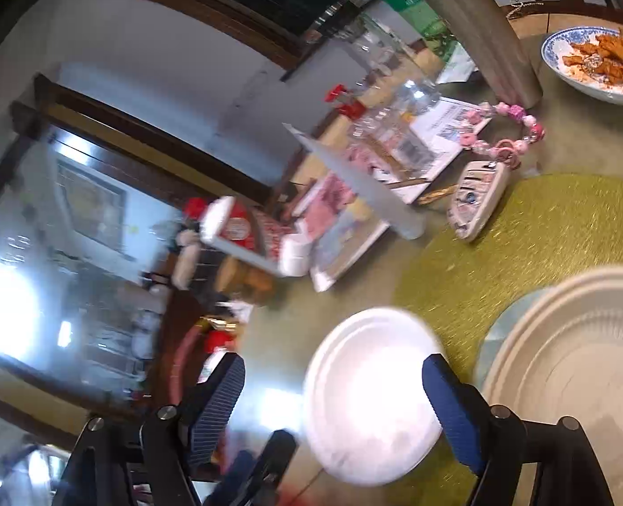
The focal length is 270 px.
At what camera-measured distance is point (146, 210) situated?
1.41m

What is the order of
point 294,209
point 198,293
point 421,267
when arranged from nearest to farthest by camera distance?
point 421,267, point 294,209, point 198,293

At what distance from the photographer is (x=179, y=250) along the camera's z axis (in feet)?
4.34

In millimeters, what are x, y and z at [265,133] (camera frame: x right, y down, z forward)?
(-301, -763, 1619)

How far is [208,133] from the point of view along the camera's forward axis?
65.27 inches

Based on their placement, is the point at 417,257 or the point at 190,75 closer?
the point at 417,257

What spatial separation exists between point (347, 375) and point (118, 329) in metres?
1.36

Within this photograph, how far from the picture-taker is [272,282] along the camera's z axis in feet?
1.46

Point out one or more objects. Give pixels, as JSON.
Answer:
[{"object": "cream ribbed bowl", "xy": [592, 386]}, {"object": "steel flask", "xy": [494, 39]}]

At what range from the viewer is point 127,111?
1.43 meters

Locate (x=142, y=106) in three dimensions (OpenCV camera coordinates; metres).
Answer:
(-1.159, -1.032, 1.417)

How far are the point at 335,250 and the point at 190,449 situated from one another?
0.944 ft

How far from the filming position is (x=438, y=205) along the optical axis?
255 millimetres

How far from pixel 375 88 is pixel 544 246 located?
54.3 centimetres

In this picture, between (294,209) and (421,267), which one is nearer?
(421,267)

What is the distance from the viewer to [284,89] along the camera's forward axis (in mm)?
1335

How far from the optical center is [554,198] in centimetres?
15.6

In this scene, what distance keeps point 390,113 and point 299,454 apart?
416 mm
